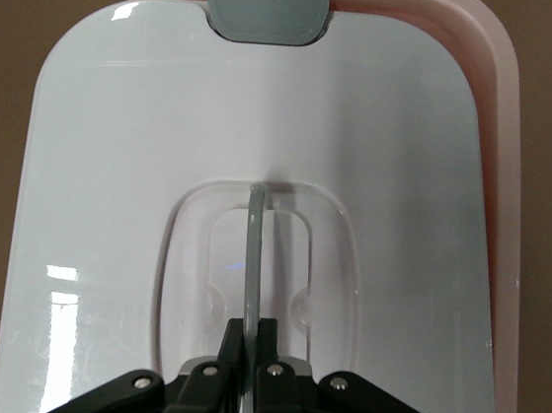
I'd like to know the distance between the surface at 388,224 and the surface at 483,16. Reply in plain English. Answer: Straight-line distance, the surface at 388,224 to the surface at 483,16: 132 mm.
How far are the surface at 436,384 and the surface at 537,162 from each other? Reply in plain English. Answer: The surface at 436,384 and the surface at 537,162 are 188 mm apart.
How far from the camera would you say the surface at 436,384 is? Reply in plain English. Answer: Relative to the camera, the surface at 436,384 sits at a depth of 184 mm.
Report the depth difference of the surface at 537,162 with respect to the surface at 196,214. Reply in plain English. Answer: Seen from the camera, the surface at 537,162 lies further off than the surface at 196,214 by about 78 mm.
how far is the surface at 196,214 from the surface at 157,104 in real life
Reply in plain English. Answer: Straight-line distance, the surface at 157,104 to the surface at 196,214: 62 mm.
